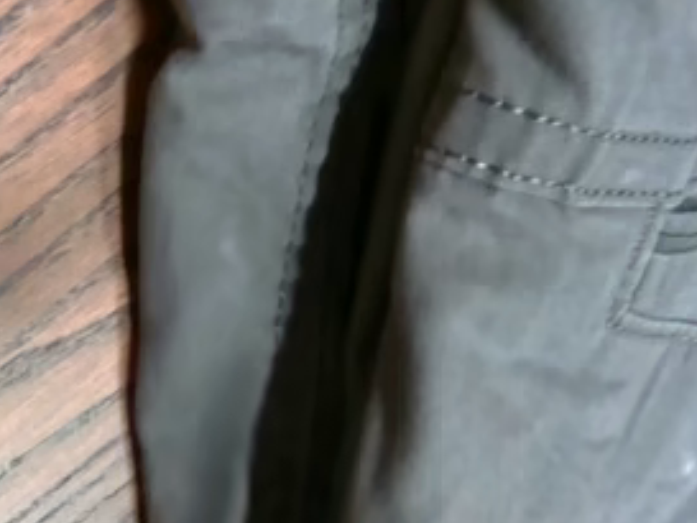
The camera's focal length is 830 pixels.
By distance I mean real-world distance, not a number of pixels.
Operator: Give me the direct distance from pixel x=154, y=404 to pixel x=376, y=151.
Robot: 51 mm
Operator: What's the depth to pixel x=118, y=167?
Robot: 115 mm
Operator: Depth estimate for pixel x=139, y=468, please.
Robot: 131 mm
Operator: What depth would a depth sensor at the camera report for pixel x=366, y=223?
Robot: 132 mm
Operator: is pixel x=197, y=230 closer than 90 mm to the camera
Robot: no
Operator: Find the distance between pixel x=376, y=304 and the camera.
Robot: 128 mm
